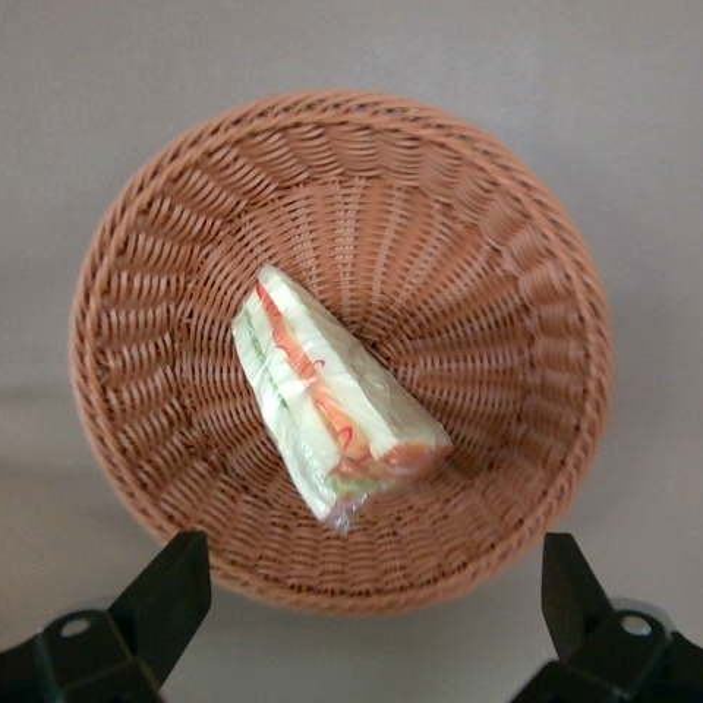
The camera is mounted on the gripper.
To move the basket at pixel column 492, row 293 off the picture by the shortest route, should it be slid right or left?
right

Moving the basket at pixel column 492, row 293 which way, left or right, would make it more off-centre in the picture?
right

